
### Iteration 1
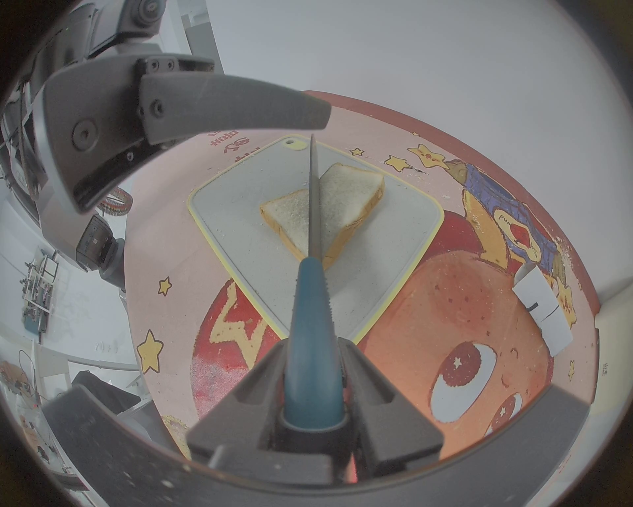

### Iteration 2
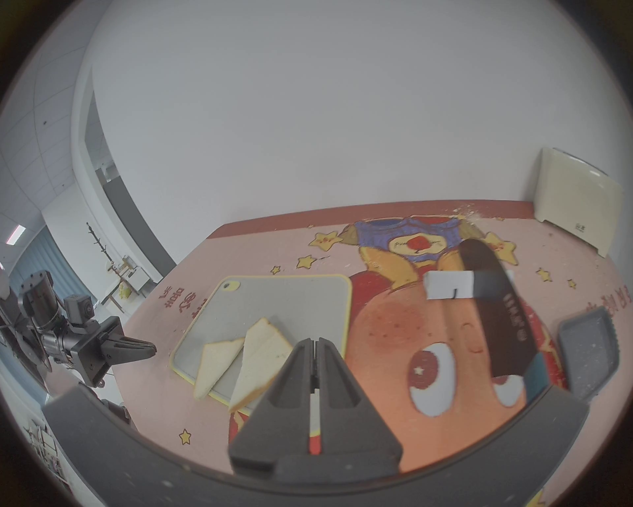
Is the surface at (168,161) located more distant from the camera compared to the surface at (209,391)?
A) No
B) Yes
B)
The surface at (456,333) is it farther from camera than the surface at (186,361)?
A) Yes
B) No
B)
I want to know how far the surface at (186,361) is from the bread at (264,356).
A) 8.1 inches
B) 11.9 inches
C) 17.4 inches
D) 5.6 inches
D)
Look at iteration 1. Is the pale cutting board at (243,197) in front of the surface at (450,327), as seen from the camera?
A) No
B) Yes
A)
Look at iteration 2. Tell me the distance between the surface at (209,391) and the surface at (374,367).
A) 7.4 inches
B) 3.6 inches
A)
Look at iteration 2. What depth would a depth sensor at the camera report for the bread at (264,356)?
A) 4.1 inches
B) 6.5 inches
B)
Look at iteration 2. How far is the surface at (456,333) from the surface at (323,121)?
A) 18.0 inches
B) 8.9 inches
A)
